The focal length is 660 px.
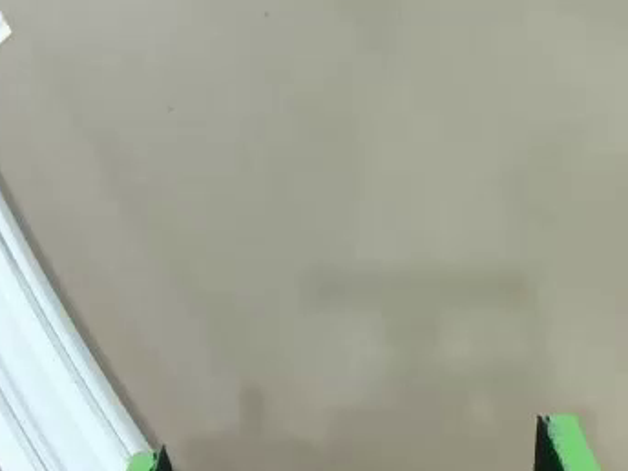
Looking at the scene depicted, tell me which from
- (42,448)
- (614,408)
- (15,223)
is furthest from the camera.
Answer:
(15,223)

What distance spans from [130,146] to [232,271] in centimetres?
7.0

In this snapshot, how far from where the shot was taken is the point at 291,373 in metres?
0.24

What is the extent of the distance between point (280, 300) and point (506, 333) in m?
0.09

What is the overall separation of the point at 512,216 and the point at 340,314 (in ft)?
0.24

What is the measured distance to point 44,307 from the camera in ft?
0.85

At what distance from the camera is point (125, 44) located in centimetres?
27.7

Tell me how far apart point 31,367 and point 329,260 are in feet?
0.43

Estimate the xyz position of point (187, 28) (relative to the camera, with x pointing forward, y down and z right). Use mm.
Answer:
(273, -89, -55)

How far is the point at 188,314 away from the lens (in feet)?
0.84

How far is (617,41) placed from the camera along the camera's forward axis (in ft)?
0.79

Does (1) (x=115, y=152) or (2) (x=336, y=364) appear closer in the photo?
(2) (x=336, y=364)

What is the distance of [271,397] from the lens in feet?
0.81

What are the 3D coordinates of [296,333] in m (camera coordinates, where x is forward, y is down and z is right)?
(0.247, 0.037, -0.007)

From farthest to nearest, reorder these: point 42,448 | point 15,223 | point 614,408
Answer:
1. point 15,223
2. point 42,448
3. point 614,408

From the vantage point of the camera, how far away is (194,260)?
25.8 centimetres

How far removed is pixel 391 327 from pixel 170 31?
6.13 inches

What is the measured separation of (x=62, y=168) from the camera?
274 millimetres

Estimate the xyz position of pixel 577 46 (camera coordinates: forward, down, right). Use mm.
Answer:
(244, -76, 105)

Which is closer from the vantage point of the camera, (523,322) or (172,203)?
(523,322)

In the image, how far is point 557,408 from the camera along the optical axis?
226 millimetres

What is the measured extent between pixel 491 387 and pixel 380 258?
6.3 cm
